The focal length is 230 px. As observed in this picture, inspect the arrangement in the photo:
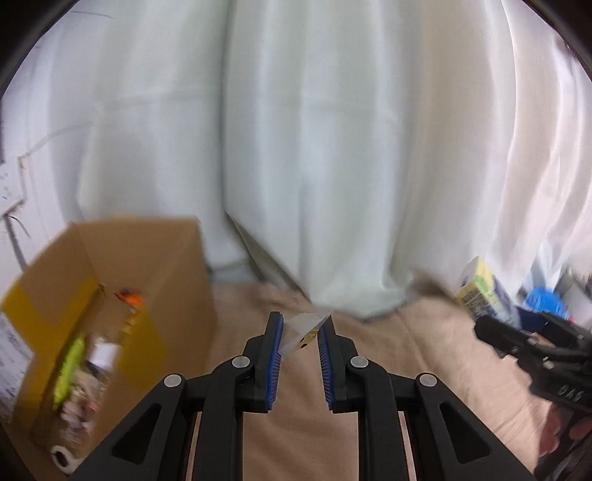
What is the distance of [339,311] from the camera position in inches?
13.65

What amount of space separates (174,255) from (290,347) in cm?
13.6

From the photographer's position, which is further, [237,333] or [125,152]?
[237,333]

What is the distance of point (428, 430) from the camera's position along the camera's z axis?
0.044m

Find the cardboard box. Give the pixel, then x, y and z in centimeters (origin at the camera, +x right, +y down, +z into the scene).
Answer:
[107,307], at (-33.2, 8.5, 28.3)

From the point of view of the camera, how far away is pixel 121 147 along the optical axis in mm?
171

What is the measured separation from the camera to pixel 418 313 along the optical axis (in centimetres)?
34.9

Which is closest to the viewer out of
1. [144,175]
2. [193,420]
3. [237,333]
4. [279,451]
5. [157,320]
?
[193,420]

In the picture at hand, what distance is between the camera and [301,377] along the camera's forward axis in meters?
0.252

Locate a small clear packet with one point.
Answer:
(302, 329)

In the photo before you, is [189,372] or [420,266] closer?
[189,372]

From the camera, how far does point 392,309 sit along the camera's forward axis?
0.356 metres

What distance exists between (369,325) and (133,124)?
404 millimetres

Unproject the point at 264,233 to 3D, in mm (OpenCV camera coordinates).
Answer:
(-44, -31, 281)

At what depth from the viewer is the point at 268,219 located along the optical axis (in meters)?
0.272

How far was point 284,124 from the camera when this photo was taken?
0.691ft

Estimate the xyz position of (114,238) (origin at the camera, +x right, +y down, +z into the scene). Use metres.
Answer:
(-0.256, -0.027, 0.237)

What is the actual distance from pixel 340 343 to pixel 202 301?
0.212 metres
